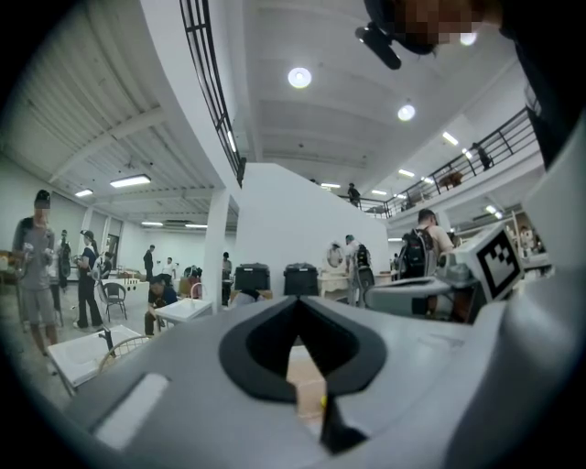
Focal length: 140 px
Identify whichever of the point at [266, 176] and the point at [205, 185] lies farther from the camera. The point at [266, 176] is the more distant one.
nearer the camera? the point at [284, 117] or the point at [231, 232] The point at [284, 117] is the nearer one.
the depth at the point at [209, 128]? The point at [209, 128] sits about 1.31m away.
